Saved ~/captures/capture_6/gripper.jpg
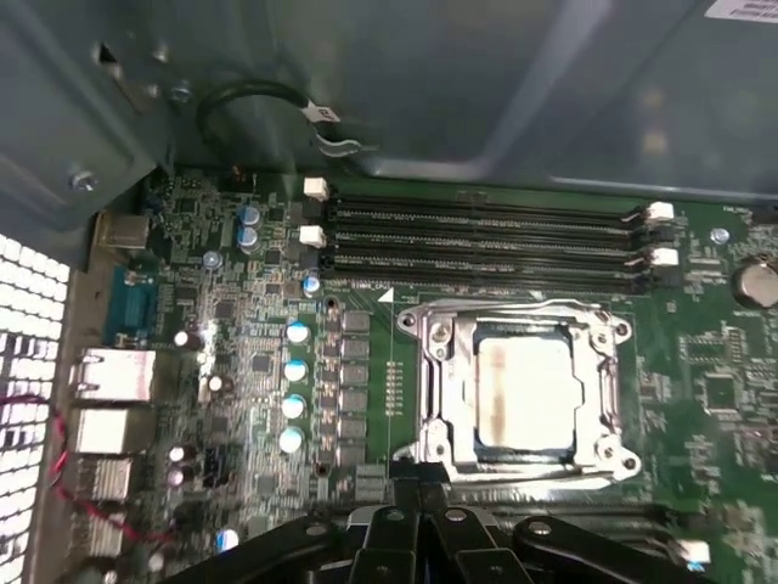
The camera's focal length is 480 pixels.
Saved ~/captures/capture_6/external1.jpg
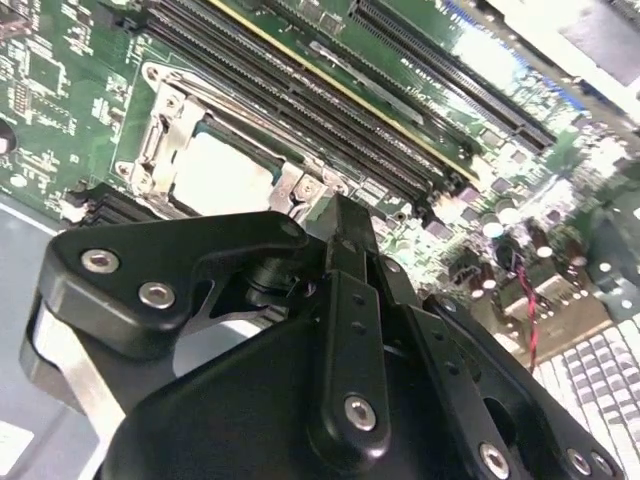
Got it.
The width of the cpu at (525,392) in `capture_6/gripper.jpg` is 4cm.
